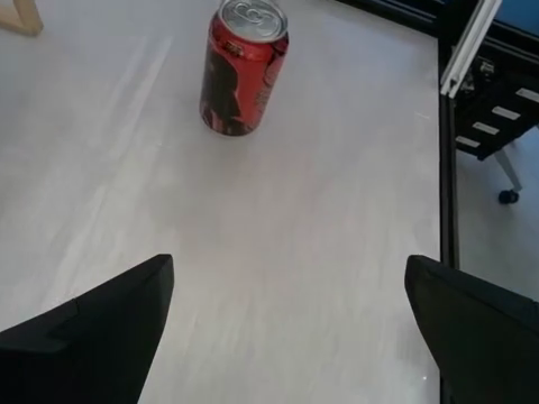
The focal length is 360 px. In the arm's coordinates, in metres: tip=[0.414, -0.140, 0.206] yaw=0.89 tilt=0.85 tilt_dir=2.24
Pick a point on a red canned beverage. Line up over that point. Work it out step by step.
Red canned beverage: at (247, 44)
Where the gripper would land: (204, 345)
Gap right in the picture ≈ 0.005 m
Gap up in the picture ≈ 0.206 m
Picture right, in the arm's axes = (cos(yaw), sin(yaw)) = (cos(0.89), sin(0.89)) = (0.629, 0.777)
Picture up, in the arm's axes = (-sin(yaw), cos(yaw)) = (-0.777, 0.629)
Move = gap right * picture right + gap up * picture up = 0.005 * (0.629, 0.777) + 0.206 * (-0.777, 0.629) = (-0.157, 0.133) m
Target = tip + move = (0.414, -0.140) + (-0.157, 0.133) = (0.257, -0.007) m
Distance to move = sqrt((-0.157)^2 + 0.133^2) = 0.206 m
Lined up already (within 0.02 m)? 0.206 >= 0.02, so no
